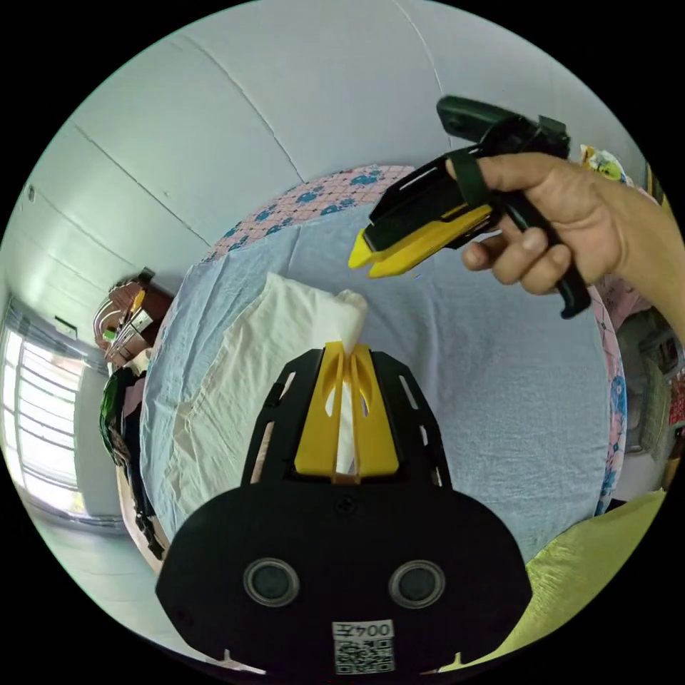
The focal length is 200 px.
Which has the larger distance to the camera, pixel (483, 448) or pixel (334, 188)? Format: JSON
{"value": "pixel (334, 188)"}
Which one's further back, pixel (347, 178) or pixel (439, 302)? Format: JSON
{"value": "pixel (347, 178)"}
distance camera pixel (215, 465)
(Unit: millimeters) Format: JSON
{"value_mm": 379}
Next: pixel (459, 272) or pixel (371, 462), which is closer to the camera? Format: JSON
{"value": "pixel (371, 462)"}
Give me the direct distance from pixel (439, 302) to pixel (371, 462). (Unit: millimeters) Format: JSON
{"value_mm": 342}
